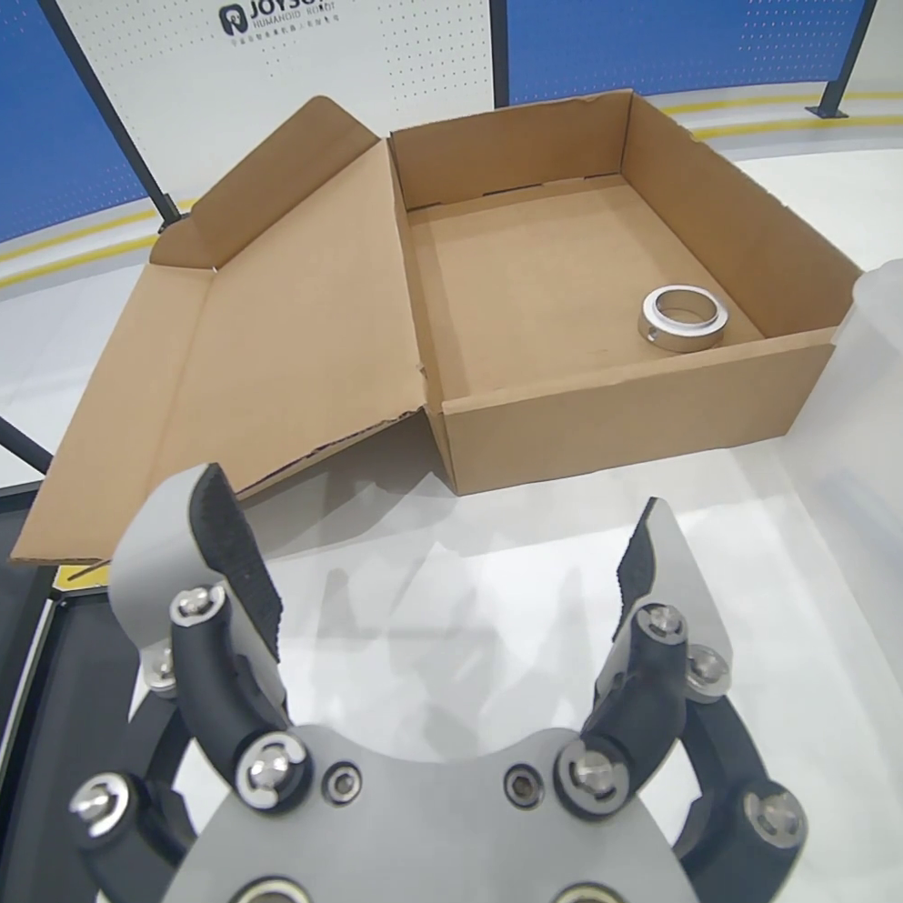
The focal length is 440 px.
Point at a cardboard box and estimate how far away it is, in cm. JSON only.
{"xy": [469, 271], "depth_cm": 33.2}
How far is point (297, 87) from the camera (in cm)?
124.1
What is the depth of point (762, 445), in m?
0.22
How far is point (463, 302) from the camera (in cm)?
31.5
